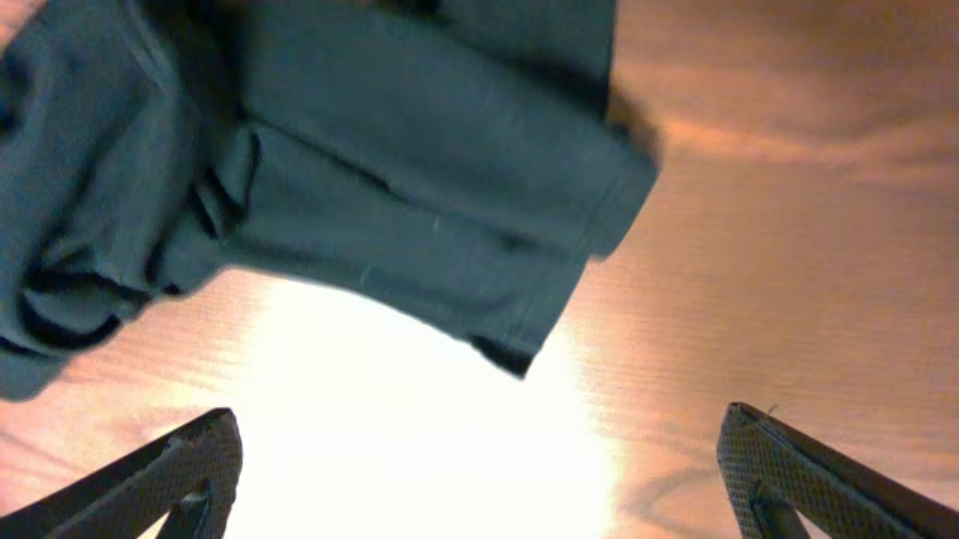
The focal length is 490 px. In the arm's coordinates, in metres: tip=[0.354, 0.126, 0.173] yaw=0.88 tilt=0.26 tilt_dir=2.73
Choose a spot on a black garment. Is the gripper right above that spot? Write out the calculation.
Black garment: at (367, 150)
Where the gripper would land: (499, 271)
Gap right in the picture ≈ -0.072 m
Gap up in the picture ≈ 0.065 m
Picture right, in the arm's axes = (cos(yaw), sin(yaw)) = (cos(0.88), sin(0.88)) = (0.637, 0.771)
Picture up, in the arm's axes = (-sin(yaw), cos(yaw)) = (-0.771, 0.637)
Move = gap right · picture right + gap up · picture up = -0.072 · (0.637, 0.771) + 0.065 · (-0.771, 0.637) = (-0.096, -0.014) m
Goal = tip + move = (0.354, 0.126) + (-0.096, -0.014) = (0.258, 0.112) m
Length of the move = √((-0.096)² + (-0.014)²) = 0.097 m
Lined up (within 0.02 m)? 0.097 ≥ 0.02, so no
